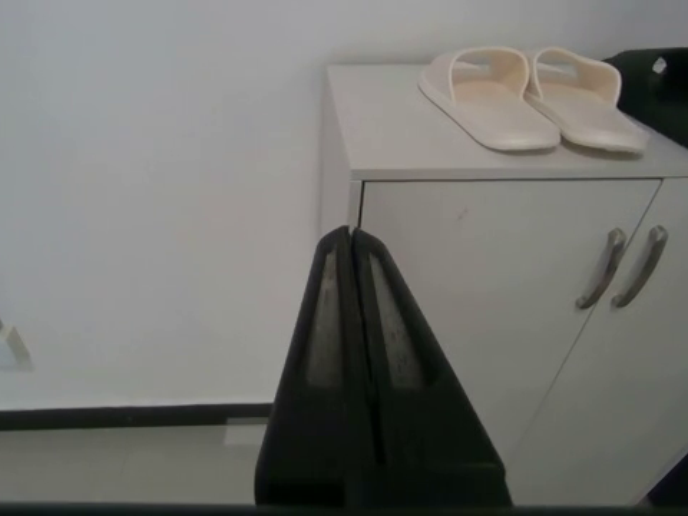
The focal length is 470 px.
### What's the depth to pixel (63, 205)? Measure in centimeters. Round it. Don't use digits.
Fifty-two centimetres

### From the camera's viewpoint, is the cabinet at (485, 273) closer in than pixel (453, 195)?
Nope

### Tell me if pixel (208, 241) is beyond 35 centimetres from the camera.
Yep

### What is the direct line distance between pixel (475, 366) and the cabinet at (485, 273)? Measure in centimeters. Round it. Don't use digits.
Twelve centimetres

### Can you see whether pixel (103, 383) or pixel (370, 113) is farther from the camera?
Pixel (103, 383)

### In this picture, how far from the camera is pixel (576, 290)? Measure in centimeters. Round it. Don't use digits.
Thirty-eight centimetres

